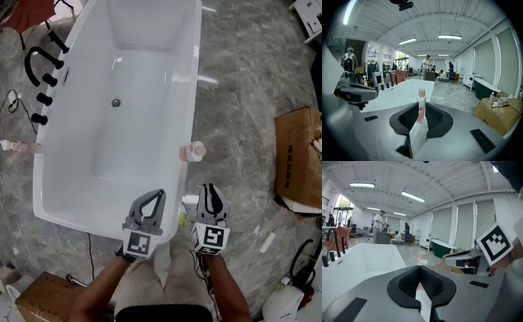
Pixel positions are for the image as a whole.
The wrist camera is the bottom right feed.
Euclidean distance the point at (422, 249) to the point at (454, 207) (m): 2.72
sensor-to-point at (434, 242) distance (m): 2.36
measured depth of the point at (454, 207) (m): 2.27
the point at (436, 194) vs the point at (394, 242) farther: point at (394, 242)
distance from the point at (434, 242) to the point at (404, 257) (m): 1.31
distance from camera to the point at (400, 251) (m): 2.44
